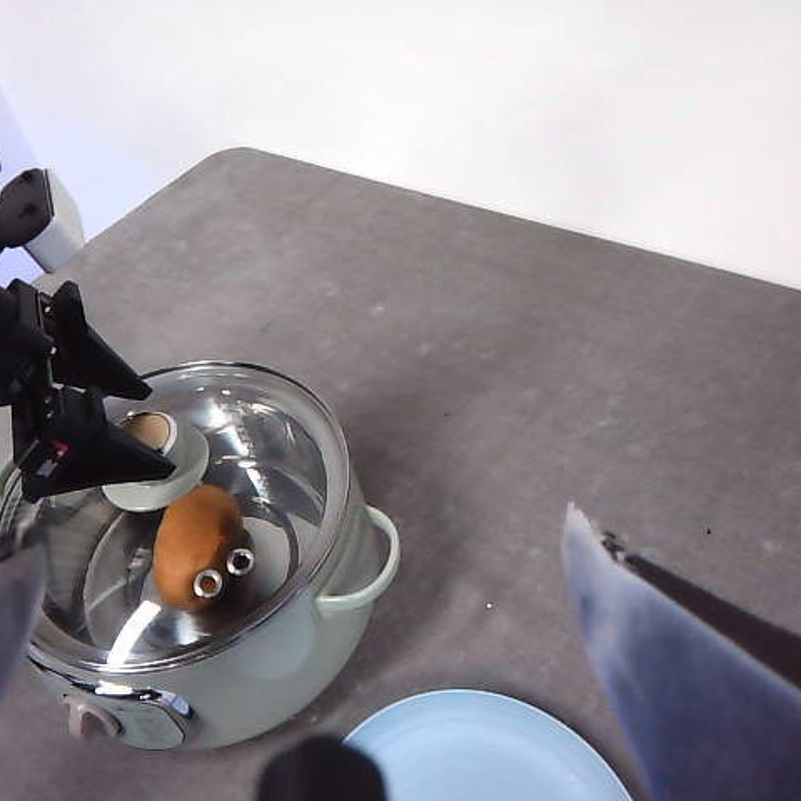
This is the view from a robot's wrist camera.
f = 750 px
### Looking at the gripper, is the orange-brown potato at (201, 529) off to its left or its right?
For the orange-brown potato at (201, 529), it's left.

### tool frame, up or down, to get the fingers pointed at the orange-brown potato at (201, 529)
You'd move down.

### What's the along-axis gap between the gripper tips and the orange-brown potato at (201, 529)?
About 0.325 m, forward only.

